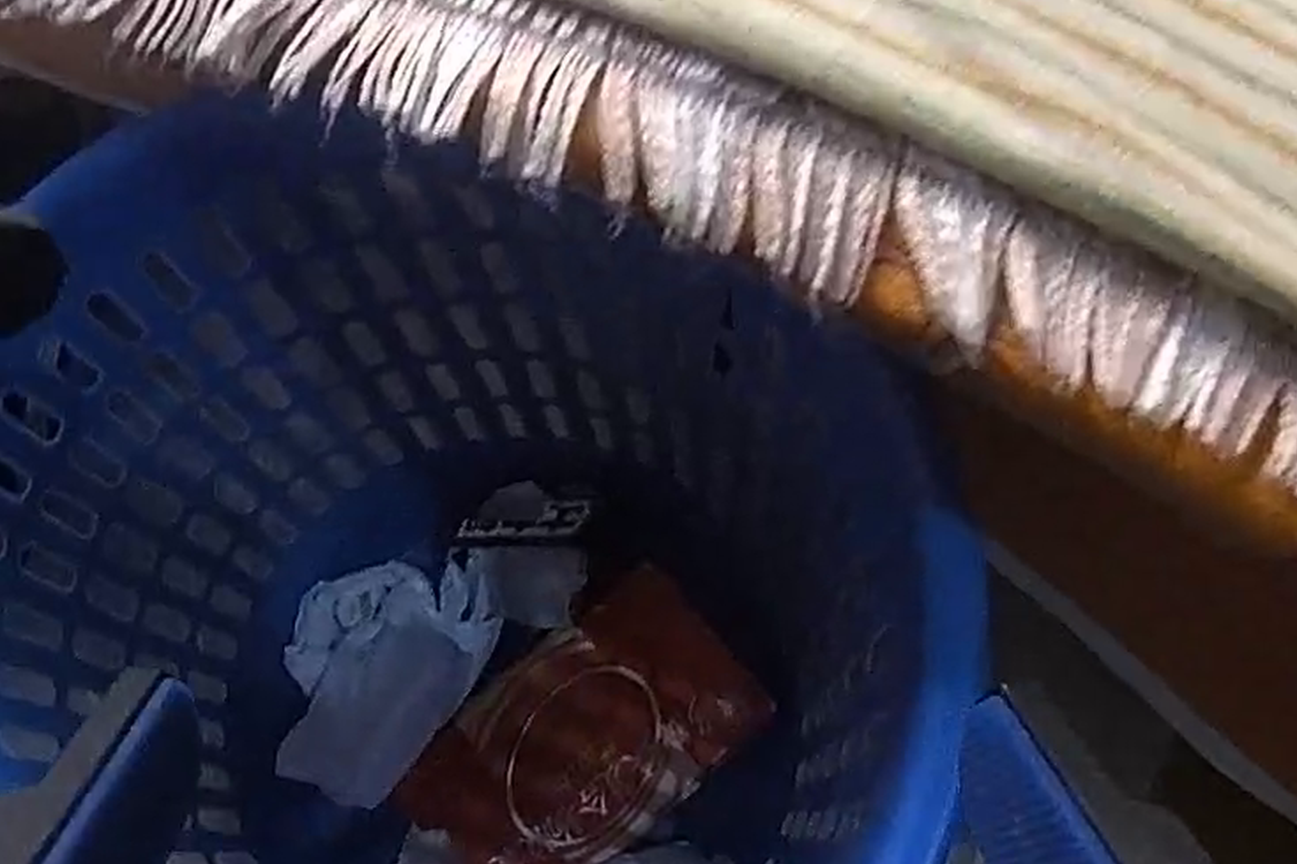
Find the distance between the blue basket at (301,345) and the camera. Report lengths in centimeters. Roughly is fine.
33
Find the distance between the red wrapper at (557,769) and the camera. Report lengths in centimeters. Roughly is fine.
39
